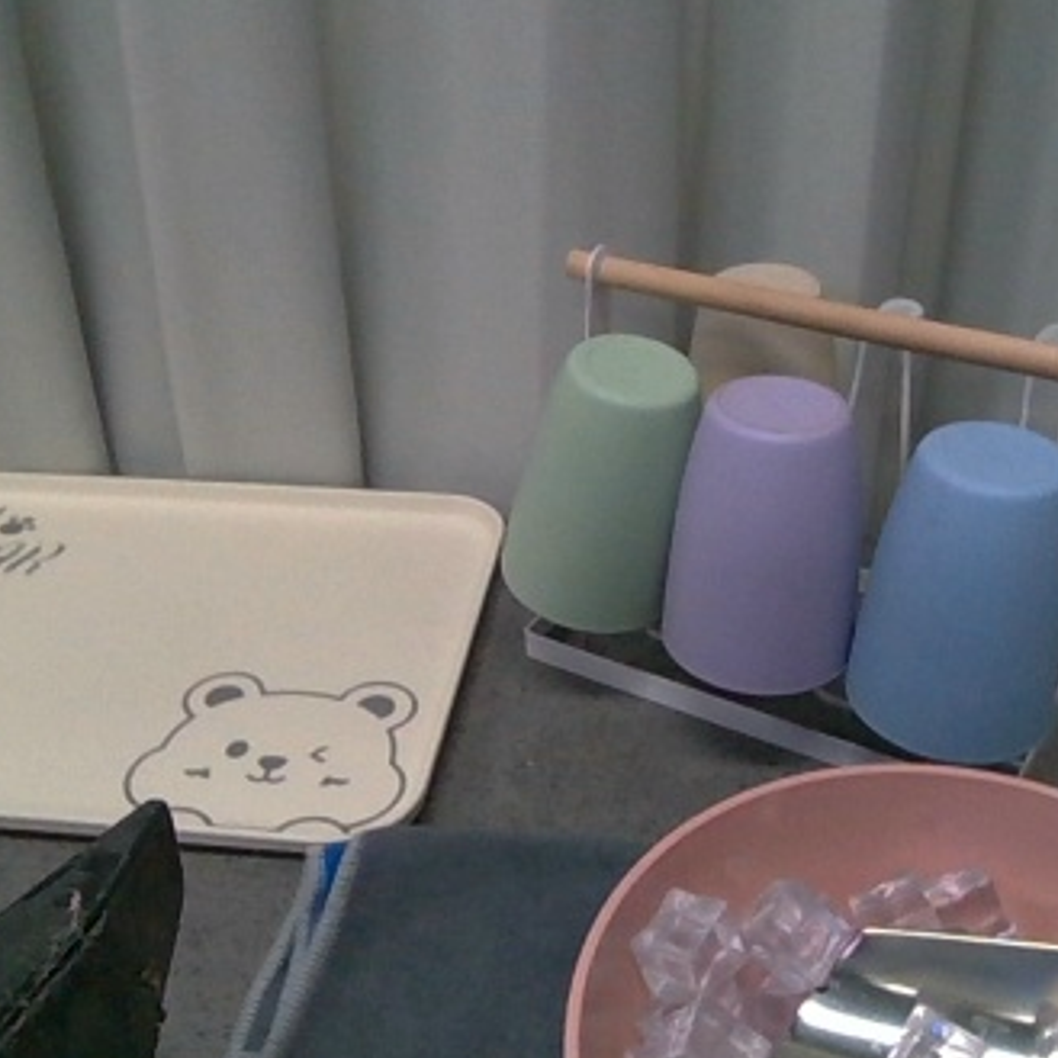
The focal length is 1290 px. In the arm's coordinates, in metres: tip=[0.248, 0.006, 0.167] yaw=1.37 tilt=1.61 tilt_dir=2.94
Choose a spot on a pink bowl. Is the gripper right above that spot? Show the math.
Pink bowl: pixel (654, 937)
Where the gripper would land: below the picture
Offset right in the picture ≈ 0.008 m
Offset up in the picture ≈ 0.185 m
Picture right, in the arm's axes = (cos(yaw), sin(yaw)) = (cos(1.37), sin(1.37)) = (0.199, 0.980)
Picture up, in the arm's axes = (-sin(yaw), cos(yaw)) = (-0.980, 0.199)
Move = offset right * picture right + offset up * picture up = 0.008 * (0.199, 0.980) + 0.185 * (-0.980, 0.199) = (-0.180, 0.045) m
New position = tip + move = (0.248, 0.006) + (-0.180, 0.045) = (0.068, 0.051) m
Distance to move = sqrt((-0.180)^2 + 0.045^2) = 0.186 m
Lined up (within 0.02 m)? 0.186 >= 0.02, so no
